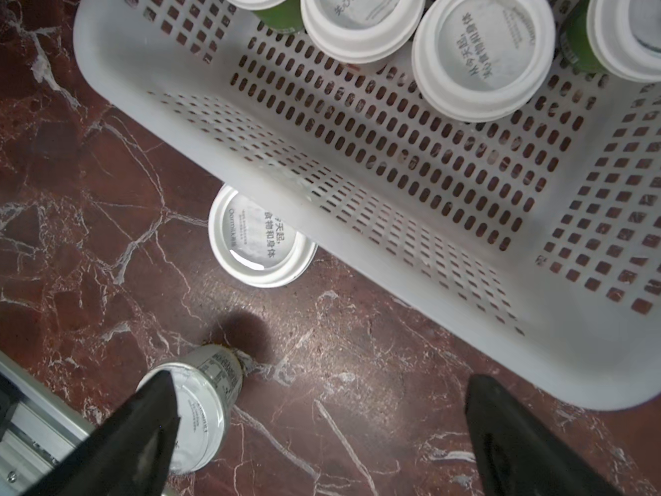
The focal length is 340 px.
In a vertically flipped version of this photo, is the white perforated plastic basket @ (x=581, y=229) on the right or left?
Right
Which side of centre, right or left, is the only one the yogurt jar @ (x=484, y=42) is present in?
Right
